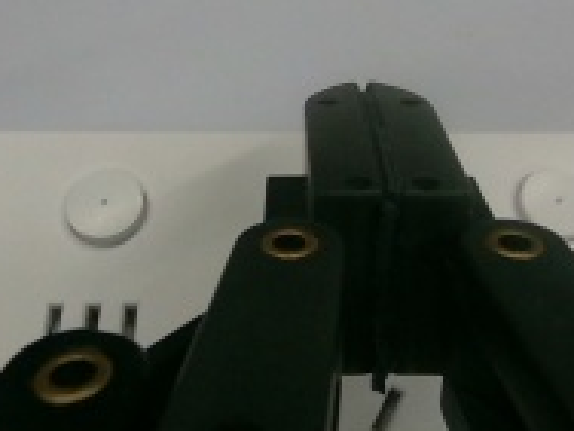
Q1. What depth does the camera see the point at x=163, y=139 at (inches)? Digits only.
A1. 5.1

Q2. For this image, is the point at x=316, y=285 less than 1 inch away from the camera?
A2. no

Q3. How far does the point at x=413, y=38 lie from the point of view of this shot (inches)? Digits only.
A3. 7.3

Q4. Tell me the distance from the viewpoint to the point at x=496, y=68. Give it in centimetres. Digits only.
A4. 18.0

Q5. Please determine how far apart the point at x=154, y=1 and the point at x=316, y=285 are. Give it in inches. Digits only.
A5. 5.7

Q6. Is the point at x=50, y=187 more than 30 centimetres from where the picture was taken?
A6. no

